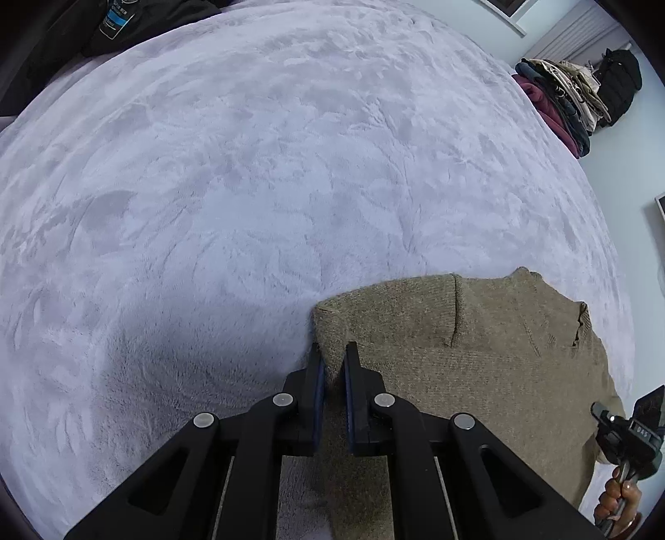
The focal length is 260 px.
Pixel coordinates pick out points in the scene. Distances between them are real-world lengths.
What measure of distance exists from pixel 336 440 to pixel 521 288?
0.584 feet

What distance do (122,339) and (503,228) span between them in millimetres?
278

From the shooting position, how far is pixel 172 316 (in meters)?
0.098

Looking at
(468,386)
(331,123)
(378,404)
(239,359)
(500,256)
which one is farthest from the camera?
(500,256)

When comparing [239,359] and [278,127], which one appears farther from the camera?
[278,127]

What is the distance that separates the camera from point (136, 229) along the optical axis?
101mm

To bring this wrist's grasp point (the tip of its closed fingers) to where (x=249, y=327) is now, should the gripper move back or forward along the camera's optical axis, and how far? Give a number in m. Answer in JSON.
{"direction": "back", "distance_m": 0.022}

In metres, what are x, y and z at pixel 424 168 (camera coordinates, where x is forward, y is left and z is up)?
(0.171, -0.068, 0.087)

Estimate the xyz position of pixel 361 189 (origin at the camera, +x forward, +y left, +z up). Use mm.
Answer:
(147, -16, 56)

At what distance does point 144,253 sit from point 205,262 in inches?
1.34

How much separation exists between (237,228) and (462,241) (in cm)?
14.7

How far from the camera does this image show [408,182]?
16.1cm

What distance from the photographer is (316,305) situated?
11.9 cm

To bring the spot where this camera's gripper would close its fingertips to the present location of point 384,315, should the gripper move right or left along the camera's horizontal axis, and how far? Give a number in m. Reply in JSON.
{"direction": "right", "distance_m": 0.025}

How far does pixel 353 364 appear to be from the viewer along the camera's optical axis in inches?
3.87

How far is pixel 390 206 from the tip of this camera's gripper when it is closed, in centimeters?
9.1

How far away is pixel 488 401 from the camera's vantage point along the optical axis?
0.130m

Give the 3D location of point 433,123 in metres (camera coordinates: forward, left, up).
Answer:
(0.195, -0.093, 0.151)

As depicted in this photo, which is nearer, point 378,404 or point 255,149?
point 378,404

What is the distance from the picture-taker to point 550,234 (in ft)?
0.700

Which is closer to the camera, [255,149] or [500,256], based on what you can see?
[255,149]

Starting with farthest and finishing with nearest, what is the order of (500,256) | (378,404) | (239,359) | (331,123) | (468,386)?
(500,256) → (331,123) → (468,386) → (239,359) → (378,404)

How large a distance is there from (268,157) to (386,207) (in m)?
0.077

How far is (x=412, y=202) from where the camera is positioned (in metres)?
0.157

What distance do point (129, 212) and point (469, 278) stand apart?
0.684 feet

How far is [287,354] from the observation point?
0.111 meters

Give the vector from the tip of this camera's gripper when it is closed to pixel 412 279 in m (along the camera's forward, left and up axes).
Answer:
(0.005, -0.042, 0.037)
